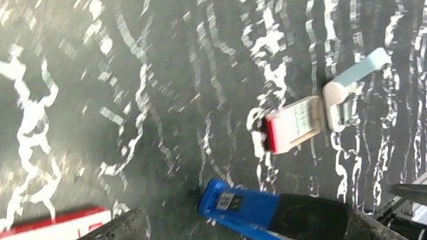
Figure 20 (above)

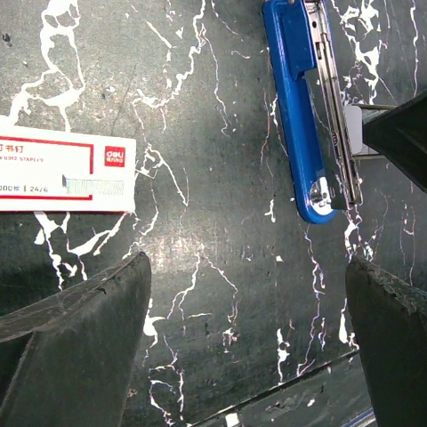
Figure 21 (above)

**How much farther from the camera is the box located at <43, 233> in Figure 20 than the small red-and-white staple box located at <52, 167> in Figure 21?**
1.6 inches.

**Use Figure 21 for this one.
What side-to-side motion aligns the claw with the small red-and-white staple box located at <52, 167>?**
3.5 inches left.

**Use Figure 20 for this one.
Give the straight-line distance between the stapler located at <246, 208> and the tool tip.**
Roughly 4.5 inches.

